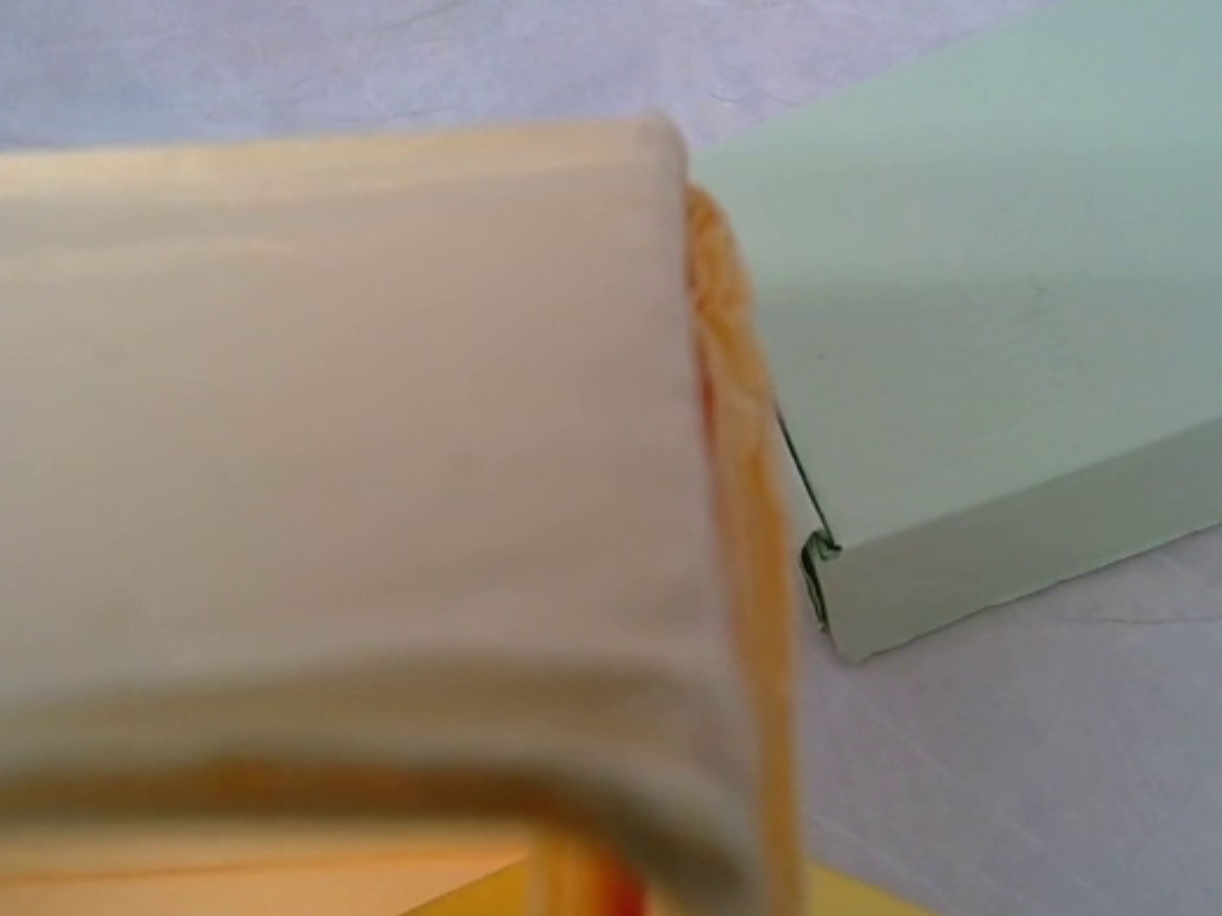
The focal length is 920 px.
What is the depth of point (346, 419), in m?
0.117
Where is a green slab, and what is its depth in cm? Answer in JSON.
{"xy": [1080, 260], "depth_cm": 16.0}
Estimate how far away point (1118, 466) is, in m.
0.146
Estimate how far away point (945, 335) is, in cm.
16.1
